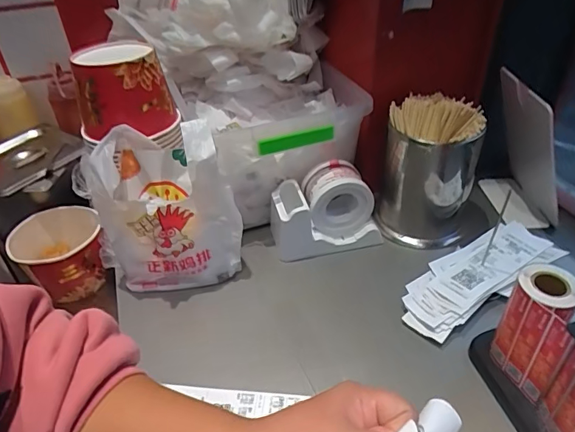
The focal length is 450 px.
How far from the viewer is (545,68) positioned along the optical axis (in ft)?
2.31

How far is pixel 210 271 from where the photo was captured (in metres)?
0.60

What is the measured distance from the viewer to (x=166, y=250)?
0.56 metres

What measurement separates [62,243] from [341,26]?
0.55 meters

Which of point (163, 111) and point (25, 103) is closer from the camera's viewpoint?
point (163, 111)

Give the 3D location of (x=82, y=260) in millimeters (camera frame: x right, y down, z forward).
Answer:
(-306, 66, 671)

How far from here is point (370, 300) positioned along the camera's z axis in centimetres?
64.1

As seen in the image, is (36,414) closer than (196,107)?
Yes

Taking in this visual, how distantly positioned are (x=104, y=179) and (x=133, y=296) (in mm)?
174

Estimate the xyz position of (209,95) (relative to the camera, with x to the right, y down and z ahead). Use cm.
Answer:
(-13.0, -20.0, 74.7)

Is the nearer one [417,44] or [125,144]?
[125,144]

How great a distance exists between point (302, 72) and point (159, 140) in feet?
0.84

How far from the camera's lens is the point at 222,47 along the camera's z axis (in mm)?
689

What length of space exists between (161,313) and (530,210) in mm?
577

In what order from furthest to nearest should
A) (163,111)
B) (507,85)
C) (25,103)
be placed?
1. (25,103)
2. (507,85)
3. (163,111)

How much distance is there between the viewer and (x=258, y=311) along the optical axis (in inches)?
25.31

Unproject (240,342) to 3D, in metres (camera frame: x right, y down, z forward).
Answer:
(-0.069, 0.184, 0.655)

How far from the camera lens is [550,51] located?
682 millimetres

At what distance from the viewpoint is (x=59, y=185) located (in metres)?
0.69

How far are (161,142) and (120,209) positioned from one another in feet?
0.34

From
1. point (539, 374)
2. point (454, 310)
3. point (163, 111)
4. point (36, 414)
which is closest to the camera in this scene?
point (36, 414)

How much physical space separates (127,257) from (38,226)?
0.23 m

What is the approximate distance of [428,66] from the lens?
2.105 ft
